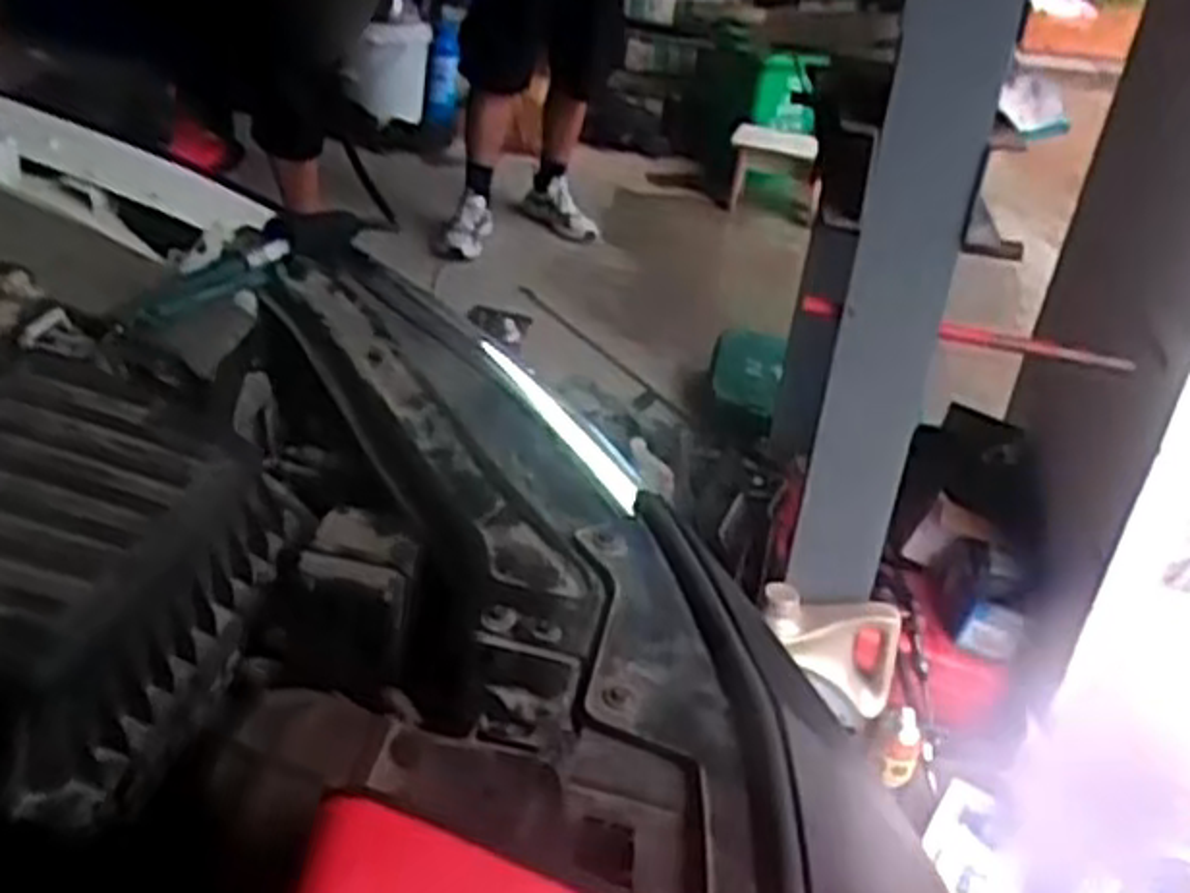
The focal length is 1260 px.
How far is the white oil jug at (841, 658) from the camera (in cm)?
174.3
